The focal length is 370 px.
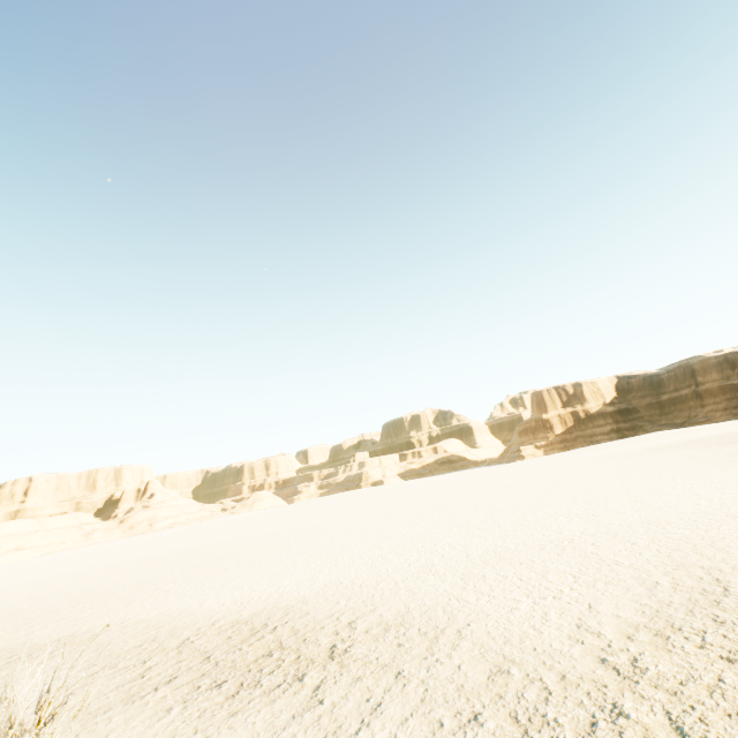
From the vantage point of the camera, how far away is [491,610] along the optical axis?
232 inches

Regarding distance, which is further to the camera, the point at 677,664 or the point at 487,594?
the point at 487,594

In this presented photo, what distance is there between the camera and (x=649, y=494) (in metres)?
13.3

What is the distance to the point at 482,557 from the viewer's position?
9164 mm

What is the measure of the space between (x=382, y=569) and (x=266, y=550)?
10563 mm

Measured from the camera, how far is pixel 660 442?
49250mm

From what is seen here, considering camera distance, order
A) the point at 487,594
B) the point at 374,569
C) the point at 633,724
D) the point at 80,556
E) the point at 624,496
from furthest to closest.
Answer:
the point at 80,556 → the point at 624,496 → the point at 374,569 → the point at 487,594 → the point at 633,724

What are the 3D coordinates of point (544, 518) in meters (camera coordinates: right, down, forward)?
(6.01, 5.10, 12.60)

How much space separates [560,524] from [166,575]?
53.7 ft

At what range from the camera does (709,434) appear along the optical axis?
45.1 m

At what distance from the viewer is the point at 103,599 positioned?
45.3 ft

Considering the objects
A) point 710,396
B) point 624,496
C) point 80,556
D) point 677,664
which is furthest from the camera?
point 710,396

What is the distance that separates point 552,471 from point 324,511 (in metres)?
24.4

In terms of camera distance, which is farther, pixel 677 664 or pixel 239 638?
pixel 239 638

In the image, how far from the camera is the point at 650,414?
78.2m

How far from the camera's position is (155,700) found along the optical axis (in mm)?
5102

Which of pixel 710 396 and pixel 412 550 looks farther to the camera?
pixel 710 396

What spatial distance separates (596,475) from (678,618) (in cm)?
2146

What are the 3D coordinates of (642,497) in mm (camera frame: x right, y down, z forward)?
(9550, 4483, 12867)

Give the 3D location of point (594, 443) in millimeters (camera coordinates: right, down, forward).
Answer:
(46584, 15369, 76250)

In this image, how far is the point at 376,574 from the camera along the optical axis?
31.2 feet

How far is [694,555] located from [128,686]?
9678 mm

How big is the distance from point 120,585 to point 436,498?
823 inches
